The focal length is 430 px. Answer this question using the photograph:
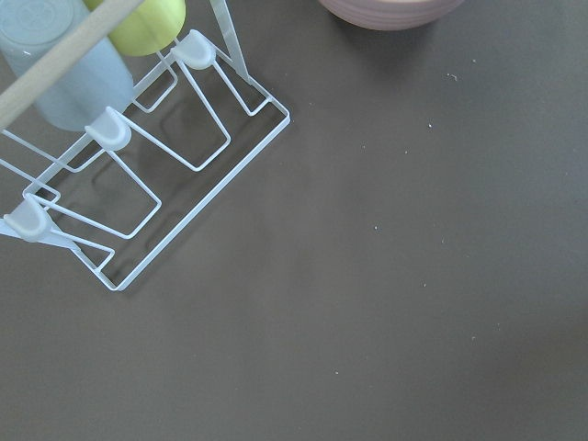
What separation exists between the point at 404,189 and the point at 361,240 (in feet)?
0.203

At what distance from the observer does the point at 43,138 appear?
41.2cm

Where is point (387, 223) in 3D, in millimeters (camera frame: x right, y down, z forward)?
(84, 1, 389)

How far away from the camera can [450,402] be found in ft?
1.185

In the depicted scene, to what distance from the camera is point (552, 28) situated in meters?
0.415

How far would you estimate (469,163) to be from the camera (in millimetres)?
395

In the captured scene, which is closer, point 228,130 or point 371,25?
point 371,25

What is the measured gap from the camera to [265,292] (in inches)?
15.02

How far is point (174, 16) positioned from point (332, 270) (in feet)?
0.795

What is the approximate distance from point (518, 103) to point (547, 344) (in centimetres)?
22.1

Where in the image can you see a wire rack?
(111, 131)

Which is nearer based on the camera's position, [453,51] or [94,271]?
[94,271]

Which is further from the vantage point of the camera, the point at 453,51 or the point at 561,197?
the point at 453,51

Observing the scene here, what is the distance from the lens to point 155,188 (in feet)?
1.315

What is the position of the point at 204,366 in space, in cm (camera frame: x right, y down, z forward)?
(-7.8, 12.5, 37.3)

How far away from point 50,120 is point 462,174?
34.7 cm

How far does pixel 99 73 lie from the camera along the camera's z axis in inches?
11.67

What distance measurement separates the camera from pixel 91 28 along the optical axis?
9.42 inches
